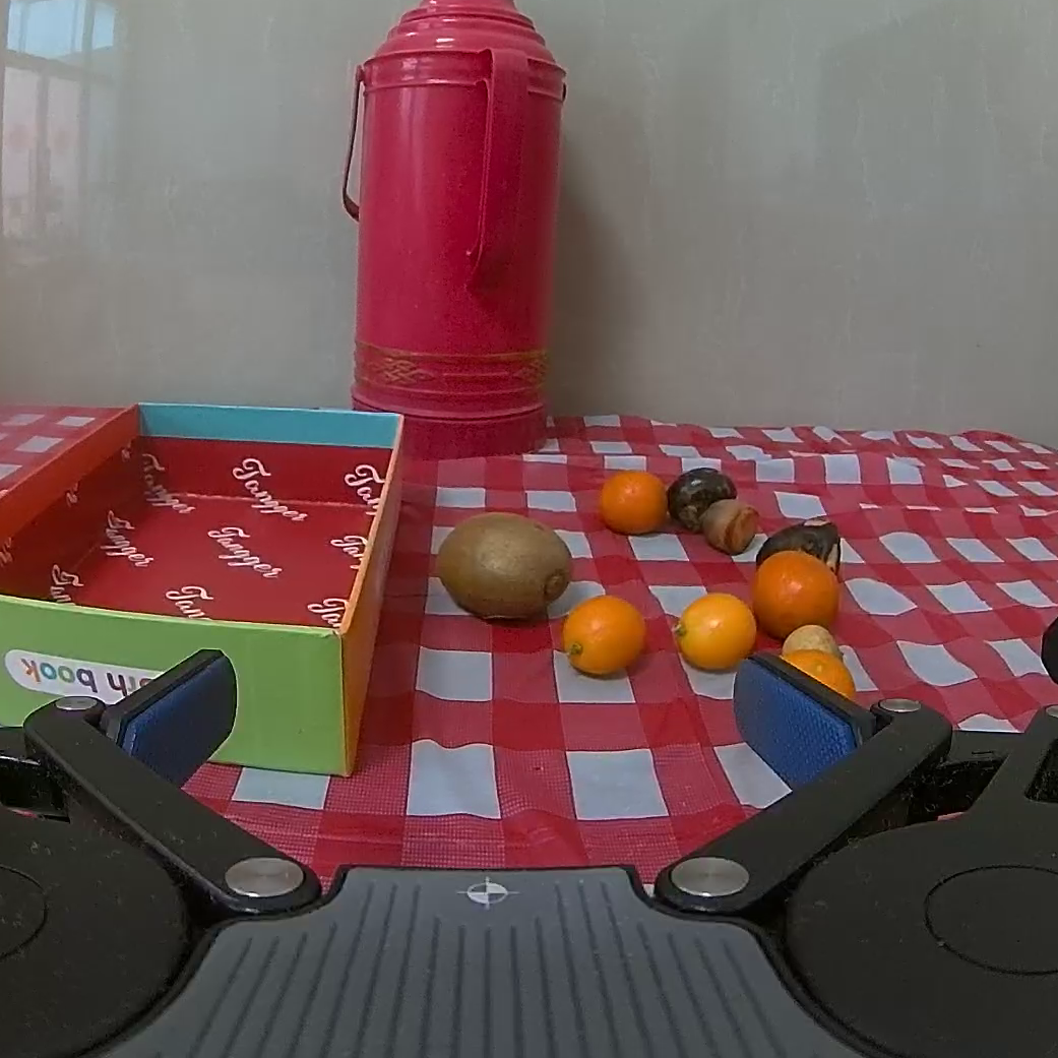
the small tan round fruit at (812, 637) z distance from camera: 29.1 cm.
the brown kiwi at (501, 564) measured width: 6.1 cm.
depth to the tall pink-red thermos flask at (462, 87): 45.5 cm.
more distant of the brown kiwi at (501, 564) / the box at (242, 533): The box.
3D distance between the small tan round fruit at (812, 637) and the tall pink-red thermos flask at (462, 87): 39.3 cm.
